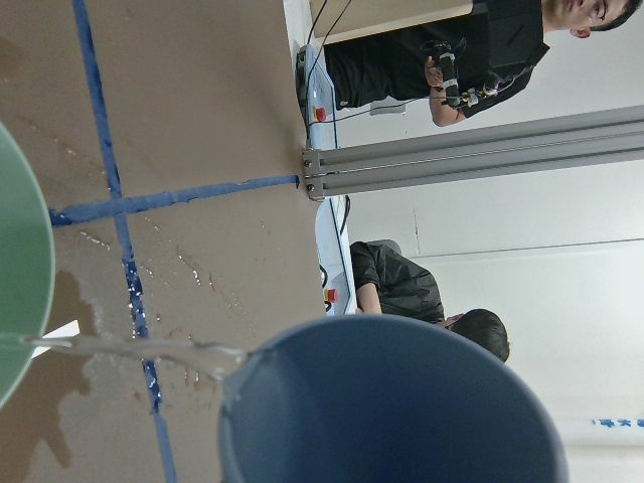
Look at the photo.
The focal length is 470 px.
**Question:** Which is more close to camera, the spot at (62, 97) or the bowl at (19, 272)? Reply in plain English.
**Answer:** Out of the spot at (62, 97) and the bowl at (19, 272), closest to the camera is the bowl at (19, 272).

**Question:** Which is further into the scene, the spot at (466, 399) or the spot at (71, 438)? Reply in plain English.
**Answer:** Of the spot at (466, 399) and the spot at (71, 438), the one with the larger depth is the spot at (71, 438).

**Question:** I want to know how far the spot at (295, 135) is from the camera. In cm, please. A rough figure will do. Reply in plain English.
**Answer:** The estimated depth of the spot at (295, 135) from the camera is 61 cm.

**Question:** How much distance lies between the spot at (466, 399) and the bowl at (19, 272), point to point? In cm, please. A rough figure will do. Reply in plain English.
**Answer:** The actual distance between the spot at (466, 399) and the bowl at (19, 272) is close to 16 cm.

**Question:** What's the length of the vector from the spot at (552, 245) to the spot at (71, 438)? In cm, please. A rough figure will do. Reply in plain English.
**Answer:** The distance of the spot at (552, 245) from the spot at (71, 438) is about 251 cm.

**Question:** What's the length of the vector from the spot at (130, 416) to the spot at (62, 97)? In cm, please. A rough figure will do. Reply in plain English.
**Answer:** Straight-line distance, the spot at (130, 416) to the spot at (62, 97): 18 cm.

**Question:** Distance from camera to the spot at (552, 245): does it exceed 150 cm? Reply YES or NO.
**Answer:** YES

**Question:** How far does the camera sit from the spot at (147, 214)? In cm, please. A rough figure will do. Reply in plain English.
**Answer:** The spot at (147, 214) is at a depth of 30 cm.

